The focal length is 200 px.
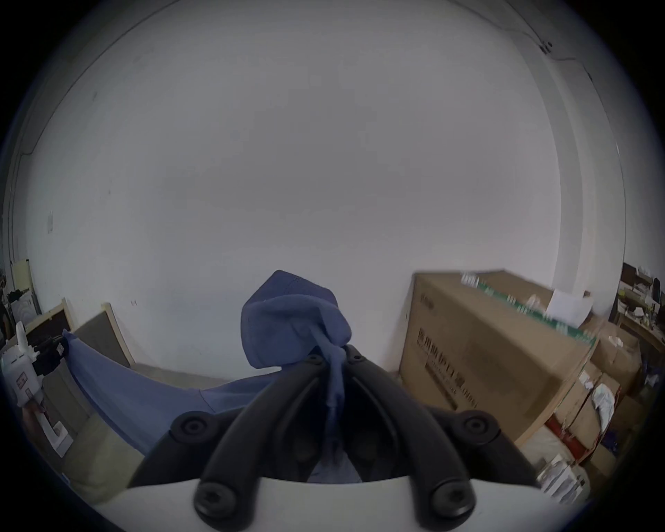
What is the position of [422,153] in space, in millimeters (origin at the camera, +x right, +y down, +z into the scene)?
(327, -408, 588)

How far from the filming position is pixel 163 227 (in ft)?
1.814

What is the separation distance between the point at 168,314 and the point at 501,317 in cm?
113.7

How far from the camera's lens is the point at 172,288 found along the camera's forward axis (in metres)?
0.610

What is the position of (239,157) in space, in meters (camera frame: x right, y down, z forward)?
(-0.304, -0.358, 0.535)

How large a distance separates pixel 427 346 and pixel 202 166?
98.9 centimetres

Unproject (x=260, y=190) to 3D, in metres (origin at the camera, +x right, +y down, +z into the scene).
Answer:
(-0.228, -0.243, 0.572)

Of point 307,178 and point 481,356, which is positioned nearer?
point 481,356

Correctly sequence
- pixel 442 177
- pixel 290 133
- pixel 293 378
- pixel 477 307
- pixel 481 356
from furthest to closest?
pixel 442 177, pixel 290 133, pixel 477 307, pixel 481 356, pixel 293 378

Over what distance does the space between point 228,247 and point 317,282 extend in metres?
0.328

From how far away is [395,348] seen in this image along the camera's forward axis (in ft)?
2.545

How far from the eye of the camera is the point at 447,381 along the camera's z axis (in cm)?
44.8

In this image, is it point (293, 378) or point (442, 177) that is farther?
point (442, 177)

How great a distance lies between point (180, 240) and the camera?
574mm

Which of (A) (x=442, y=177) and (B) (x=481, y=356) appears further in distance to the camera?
(A) (x=442, y=177)

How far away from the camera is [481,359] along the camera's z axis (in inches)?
13.06

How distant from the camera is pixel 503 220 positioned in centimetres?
68.1

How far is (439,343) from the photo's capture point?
0.520 metres

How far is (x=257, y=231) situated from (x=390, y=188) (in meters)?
0.463

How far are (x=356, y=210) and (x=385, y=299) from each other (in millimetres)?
339

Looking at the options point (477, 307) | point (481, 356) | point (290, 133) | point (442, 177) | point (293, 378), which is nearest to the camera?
point (293, 378)

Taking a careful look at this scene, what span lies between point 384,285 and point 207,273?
2.110 feet

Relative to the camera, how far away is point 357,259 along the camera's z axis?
0.660 metres
